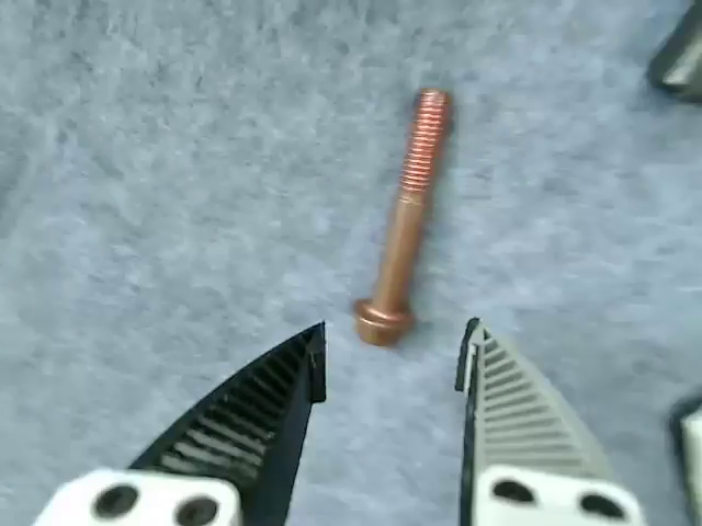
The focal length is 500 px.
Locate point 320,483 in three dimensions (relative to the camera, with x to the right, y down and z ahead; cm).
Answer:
(-0.8, 8.8, 19.4)

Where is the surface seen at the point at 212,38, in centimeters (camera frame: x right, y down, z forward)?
(-3.6, -6.1, 13.8)

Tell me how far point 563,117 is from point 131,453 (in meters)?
0.201

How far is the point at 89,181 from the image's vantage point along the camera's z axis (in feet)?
0.533

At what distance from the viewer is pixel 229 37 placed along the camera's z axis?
137mm

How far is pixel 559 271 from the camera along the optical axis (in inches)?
5.75

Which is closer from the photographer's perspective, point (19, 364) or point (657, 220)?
point (657, 220)

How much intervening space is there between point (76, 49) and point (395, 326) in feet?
0.414

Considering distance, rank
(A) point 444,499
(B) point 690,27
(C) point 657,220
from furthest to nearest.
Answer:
1. (A) point 444,499
2. (C) point 657,220
3. (B) point 690,27

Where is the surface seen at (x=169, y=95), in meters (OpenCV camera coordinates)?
(-0.051, -0.047, 0.147)

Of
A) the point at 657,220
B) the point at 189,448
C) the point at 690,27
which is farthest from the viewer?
the point at 657,220

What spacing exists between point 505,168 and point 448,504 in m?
0.128

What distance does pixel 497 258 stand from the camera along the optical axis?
14.7 cm

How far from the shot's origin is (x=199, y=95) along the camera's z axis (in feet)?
0.476

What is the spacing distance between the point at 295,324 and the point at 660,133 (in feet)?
0.391

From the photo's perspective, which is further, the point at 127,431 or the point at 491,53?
the point at 127,431

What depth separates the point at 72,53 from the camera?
14.8cm

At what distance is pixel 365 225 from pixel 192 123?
0.060m

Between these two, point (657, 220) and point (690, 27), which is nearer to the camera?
point (690, 27)

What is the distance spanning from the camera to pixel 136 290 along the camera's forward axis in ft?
0.574

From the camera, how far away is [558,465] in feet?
0.262

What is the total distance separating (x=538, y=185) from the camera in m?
0.138

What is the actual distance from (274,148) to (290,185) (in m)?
0.012
